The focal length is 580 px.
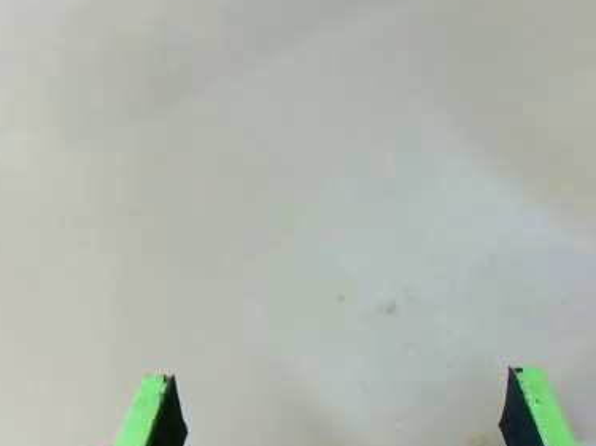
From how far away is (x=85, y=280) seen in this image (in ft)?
1.086

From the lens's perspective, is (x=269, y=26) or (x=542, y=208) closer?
(x=542, y=208)

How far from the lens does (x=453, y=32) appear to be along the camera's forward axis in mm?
312

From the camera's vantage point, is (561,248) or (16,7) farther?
(16,7)

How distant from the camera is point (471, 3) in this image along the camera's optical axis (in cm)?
31.4

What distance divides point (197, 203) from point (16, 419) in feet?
0.590

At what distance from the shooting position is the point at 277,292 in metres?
0.298

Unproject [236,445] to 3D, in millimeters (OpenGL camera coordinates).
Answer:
(-33, -114, -282)

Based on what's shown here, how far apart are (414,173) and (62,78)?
0.832 feet

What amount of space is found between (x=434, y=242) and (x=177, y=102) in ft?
0.580

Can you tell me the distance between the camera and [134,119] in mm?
352

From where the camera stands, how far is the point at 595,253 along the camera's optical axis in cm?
26.0

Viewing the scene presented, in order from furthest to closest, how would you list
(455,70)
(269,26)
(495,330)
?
1. (269,26)
2. (455,70)
3. (495,330)

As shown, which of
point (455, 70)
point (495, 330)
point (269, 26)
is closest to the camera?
point (495, 330)

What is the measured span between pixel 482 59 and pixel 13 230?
312 millimetres

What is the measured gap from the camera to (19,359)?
1.084 feet

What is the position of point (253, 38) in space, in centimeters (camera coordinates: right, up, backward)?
(-2.8, 11.3, -34.5)

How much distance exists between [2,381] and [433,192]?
0.287m

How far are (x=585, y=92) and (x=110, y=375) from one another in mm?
307

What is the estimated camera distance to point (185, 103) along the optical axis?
1.130 feet

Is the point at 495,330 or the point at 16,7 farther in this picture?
the point at 16,7

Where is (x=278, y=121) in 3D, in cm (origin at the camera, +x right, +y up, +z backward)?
(-1.1, 5.7, -32.4)

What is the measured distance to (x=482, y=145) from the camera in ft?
0.952
